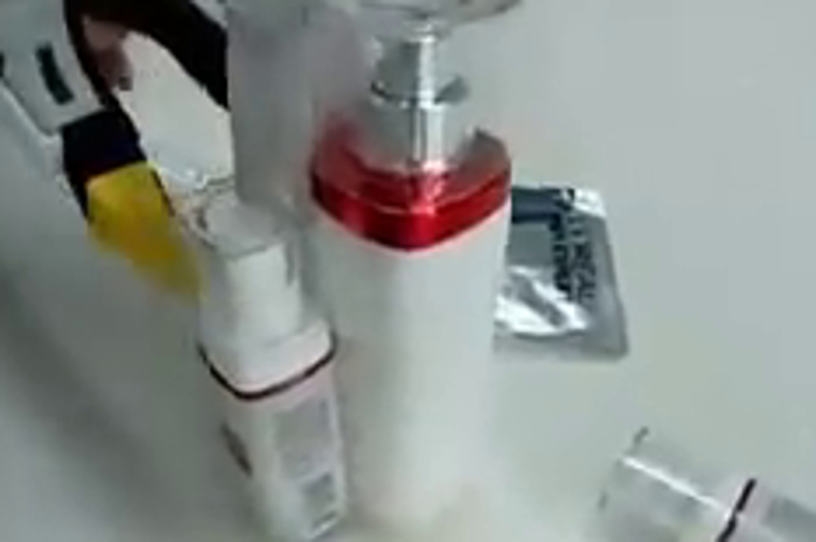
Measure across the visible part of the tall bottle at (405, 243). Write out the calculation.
Real size ≈ 4.2 cm
Edge pixels: (314, 241), (503, 247)
Size in pixels = √((503 - 314)² + (247 - 241)²) = 189 px
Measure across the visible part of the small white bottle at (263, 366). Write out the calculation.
Real size ≈ 3.0 cm
Edge pixels: (213, 380), (335, 348)
Size in pixels = √((335 - 213)² + (380 - 348)²) = 126 px
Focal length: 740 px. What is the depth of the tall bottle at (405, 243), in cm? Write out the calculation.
Depth = focal length × real size / size in pixels = 740 × 4.2 / 189 = 16.4 cm
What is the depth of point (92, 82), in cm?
21.1
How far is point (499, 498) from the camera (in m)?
0.238
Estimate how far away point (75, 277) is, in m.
0.305
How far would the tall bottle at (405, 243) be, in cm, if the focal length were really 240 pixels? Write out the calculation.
Depth = focal length × real size / size in pixels = 240 × 4.2 / 189 = 5.3 cm
